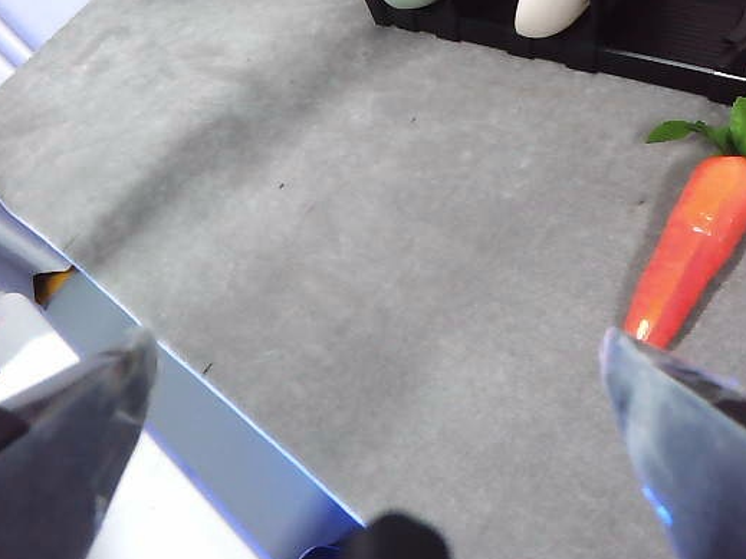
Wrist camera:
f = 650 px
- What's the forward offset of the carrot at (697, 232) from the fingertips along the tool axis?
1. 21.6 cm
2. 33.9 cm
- 1
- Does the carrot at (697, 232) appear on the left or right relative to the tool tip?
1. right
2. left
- 1
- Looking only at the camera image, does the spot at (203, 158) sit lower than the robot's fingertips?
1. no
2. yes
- 1
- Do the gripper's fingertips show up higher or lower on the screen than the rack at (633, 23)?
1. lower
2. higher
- 1
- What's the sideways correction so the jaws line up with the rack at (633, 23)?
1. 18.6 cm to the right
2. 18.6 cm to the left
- 1
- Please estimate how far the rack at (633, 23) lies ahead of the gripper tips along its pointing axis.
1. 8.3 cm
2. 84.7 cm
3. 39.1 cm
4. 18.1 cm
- 3
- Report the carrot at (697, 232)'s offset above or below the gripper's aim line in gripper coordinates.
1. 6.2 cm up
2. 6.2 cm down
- 2
